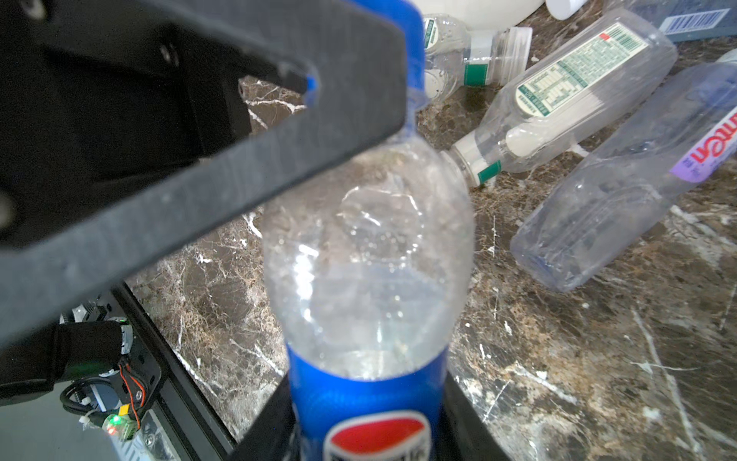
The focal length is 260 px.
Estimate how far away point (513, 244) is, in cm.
19.8
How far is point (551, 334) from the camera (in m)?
0.20
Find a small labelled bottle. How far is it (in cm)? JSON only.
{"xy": [607, 69], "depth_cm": 16.8}
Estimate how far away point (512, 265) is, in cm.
21.5
